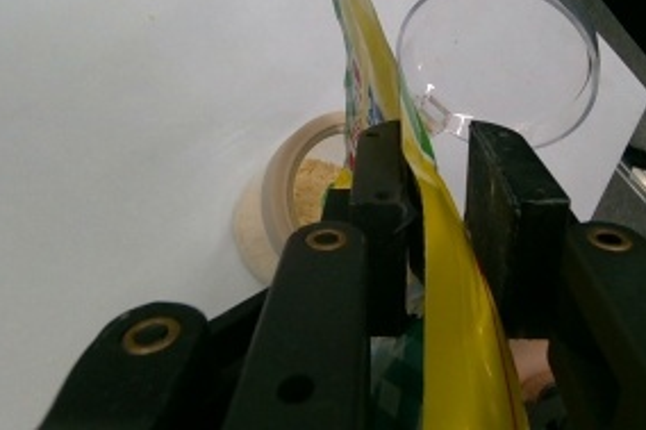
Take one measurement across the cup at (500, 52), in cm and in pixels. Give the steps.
Physical size ≈ 7.7 cm
Endpoints: (396, 41), (600, 63)
Size in pixels = sqrt((600 - 396)^2 + (63 - 41)^2) = 205 px
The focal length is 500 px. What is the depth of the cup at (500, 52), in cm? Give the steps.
Depth = focal length * physical size / size in pixels = 500 * 7.7 / 205 = 18.8 cm
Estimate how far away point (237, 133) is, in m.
0.289
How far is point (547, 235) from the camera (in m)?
0.078
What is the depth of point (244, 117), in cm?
29.3
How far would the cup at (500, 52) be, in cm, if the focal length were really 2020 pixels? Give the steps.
Depth = focal length * physical size / size in pixels = 2020 * 7.7 / 205 = 75.9 cm
